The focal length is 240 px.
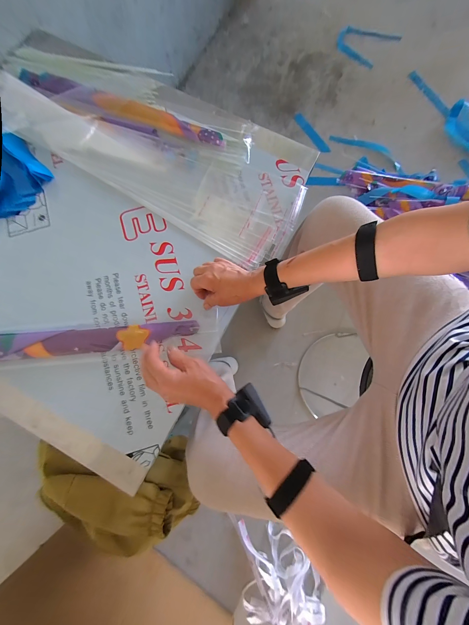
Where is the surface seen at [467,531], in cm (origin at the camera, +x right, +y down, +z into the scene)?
(17.3, 16.3, 17.7)

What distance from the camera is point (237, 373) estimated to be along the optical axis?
2.806ft

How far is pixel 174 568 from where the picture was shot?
782mm

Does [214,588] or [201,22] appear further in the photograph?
[201,22]

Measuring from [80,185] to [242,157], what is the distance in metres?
0.365

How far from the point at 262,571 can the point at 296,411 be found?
0.479 m

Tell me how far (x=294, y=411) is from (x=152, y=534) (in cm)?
52.9

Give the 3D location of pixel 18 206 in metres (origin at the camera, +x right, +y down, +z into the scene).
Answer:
(-0.472, -0.232, 0.520)

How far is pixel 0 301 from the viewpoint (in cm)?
48.0

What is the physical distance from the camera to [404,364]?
15.04 inches

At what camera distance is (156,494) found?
1.523 ft

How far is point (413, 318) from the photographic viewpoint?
388 mm

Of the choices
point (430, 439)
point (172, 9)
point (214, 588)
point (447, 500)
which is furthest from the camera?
point (172, 9)

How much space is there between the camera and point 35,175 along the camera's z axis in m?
0.510

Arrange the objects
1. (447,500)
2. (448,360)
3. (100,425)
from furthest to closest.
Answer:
(100,425) → (448,360) → (447,500)

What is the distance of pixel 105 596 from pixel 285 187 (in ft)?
3.799

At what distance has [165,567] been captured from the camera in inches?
30.58

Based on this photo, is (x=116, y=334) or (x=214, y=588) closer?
(x=116, y=334)

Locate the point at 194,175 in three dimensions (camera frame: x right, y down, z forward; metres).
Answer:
(-0.087, -0.297, 0.517)

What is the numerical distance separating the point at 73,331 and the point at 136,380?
157 mm

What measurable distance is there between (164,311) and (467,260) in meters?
0.446

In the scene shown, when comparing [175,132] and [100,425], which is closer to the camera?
[100,425]

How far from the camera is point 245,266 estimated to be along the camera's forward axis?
48.4cm
